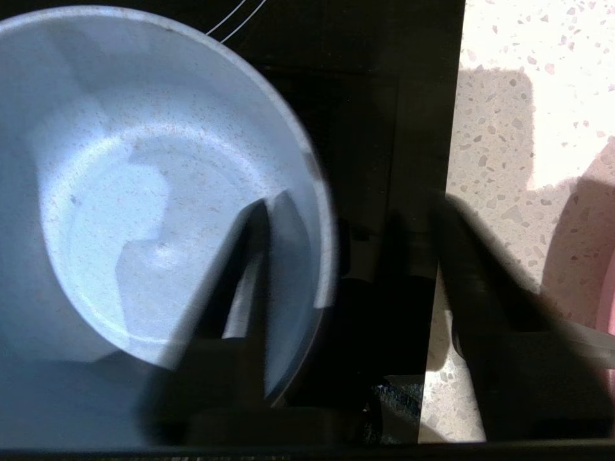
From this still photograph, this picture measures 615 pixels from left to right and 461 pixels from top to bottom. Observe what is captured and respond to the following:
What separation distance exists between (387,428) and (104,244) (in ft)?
0.409

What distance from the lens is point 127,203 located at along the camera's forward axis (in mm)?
152

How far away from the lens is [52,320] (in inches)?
5.69

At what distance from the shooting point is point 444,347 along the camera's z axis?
159 mm

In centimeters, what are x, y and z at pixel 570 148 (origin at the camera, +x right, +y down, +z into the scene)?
(10.3, -3.2, 16.3)

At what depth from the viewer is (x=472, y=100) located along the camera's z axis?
16.5 centimetres

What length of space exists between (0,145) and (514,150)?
181 millimetres

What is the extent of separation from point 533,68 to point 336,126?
84 millimetres

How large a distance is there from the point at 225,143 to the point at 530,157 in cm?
11.8

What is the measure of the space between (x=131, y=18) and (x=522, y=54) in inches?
5.71

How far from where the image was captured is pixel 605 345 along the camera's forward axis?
0.430ft

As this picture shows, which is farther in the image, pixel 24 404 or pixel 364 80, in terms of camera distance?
pixel 364 80

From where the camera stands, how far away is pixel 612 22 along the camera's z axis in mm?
167

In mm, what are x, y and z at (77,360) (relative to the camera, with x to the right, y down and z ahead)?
(-80, 45, 143)

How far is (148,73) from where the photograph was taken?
0.128 metres

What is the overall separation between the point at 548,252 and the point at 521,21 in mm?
93

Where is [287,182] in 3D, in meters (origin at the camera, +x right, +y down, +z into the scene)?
(-0.007, -0.016, 0.138)

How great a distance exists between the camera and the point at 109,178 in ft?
0.498

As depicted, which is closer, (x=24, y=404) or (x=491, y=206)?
(x=24, y=404)

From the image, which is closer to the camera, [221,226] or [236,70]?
[236,70]

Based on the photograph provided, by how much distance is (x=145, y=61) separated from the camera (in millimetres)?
122
